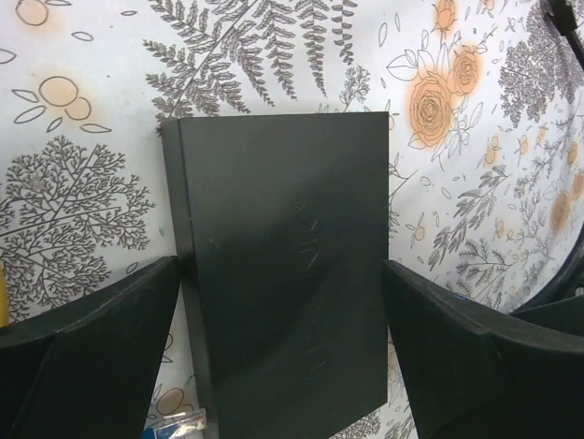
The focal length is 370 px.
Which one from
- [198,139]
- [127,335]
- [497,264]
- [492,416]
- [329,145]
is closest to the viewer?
[492,416]

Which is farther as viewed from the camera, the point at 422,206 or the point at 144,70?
the point at 422,206

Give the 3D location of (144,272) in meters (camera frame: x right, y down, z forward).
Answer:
(-0.050, 0.018, 0.122)

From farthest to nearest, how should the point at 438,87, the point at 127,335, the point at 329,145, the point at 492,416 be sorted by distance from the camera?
1. the point at 438,87
2. the point at 329,145
3. the point at 127,335
4. the point at 492,416

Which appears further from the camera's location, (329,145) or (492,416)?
(329,145)

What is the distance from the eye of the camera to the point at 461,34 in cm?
23.0

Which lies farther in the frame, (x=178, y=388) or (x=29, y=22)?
(x=178, y=388)

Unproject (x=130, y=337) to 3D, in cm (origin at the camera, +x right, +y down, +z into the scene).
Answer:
(-4.5, 3.3, 10.1)

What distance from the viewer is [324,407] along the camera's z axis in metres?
0.178

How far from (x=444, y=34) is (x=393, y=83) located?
2.07 inches

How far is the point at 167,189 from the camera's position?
14.5 cm

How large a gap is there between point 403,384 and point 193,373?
0.159 metres

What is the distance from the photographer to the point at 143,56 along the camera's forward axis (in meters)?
0.133

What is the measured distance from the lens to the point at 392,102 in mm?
206

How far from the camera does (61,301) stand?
0.427 feet

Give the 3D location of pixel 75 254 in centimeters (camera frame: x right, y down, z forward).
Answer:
(-7.9, 1.3, 13.0)

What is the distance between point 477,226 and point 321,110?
166 millimetres

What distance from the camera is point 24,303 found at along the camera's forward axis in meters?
0.124

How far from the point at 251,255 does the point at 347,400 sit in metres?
0.100

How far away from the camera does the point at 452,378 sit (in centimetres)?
8.6

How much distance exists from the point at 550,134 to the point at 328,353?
0.283 meters

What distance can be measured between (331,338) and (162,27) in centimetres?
14.8

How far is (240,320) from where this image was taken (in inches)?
5.65
